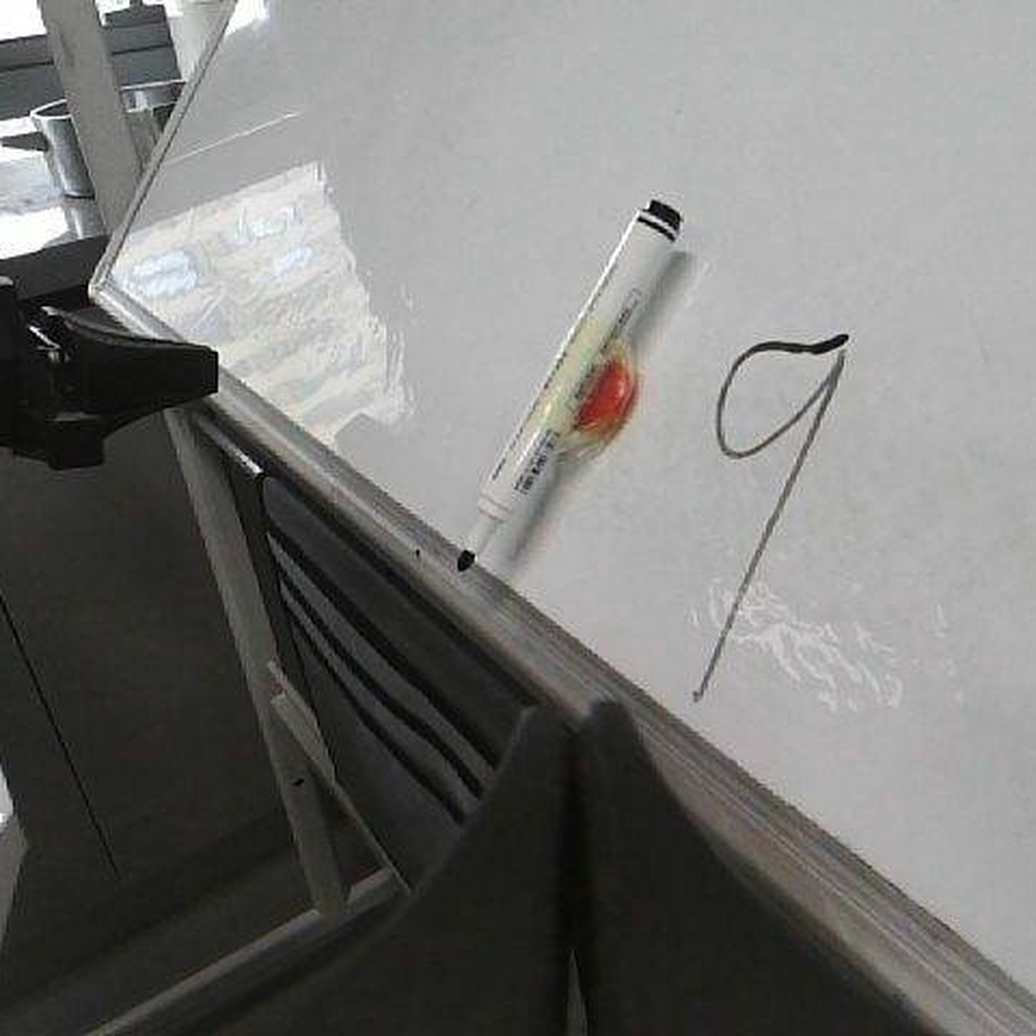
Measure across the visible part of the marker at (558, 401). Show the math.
Actual size ≈ 14.4 cm
Edge pixels: (463, 570), (669, 207)
Apparent size = √((669 - 463)² + (570 - 207)²) = 417 px
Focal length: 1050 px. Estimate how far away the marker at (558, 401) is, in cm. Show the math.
Distance = focal length · actual size / apparent size = 1050 · 14.4 / 417 = 36.3 cm
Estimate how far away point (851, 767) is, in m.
0.262
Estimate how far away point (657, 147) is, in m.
0.386
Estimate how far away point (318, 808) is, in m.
1.185
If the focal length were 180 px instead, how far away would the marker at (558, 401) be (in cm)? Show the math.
Distance = focal length · actual size / apparent size = 180 · 14.4 / 417 = 6.2 cm
